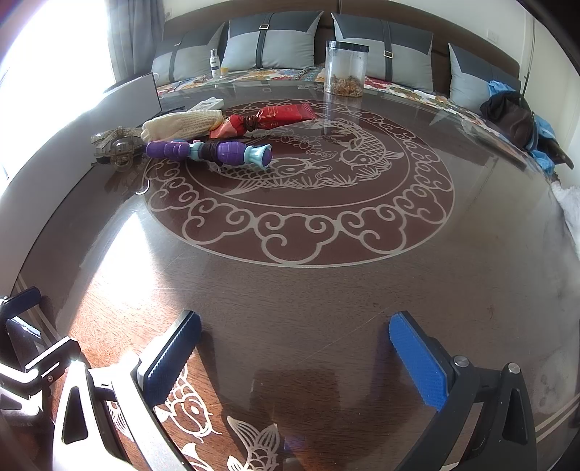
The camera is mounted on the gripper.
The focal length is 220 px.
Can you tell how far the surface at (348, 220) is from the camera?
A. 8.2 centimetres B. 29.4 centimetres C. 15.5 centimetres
C
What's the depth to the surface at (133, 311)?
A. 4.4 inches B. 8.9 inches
A
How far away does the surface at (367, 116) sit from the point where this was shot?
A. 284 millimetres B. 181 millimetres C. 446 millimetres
A
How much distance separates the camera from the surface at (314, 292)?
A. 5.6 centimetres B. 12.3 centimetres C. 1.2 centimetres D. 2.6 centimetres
B
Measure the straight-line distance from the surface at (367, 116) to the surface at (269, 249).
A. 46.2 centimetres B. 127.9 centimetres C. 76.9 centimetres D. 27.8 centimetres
D
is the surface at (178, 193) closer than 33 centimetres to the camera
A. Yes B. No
A
